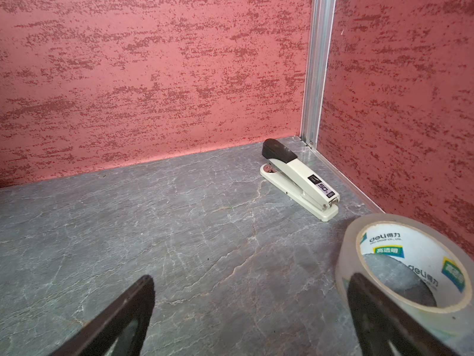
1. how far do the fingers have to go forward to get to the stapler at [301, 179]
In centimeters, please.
Around 18.8 cm
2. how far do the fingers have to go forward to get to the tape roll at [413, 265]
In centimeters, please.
Around 8.2 cm
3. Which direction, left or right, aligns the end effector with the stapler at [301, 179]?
Right
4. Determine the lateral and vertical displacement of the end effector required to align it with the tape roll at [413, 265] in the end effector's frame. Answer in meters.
Right: 0.176 m, then down: 0.087 m
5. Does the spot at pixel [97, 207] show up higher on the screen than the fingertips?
Yes
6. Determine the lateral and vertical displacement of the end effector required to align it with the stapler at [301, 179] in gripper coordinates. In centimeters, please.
Right: 7.9 cm, then down: 4.8 cm
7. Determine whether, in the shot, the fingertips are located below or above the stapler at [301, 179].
Below
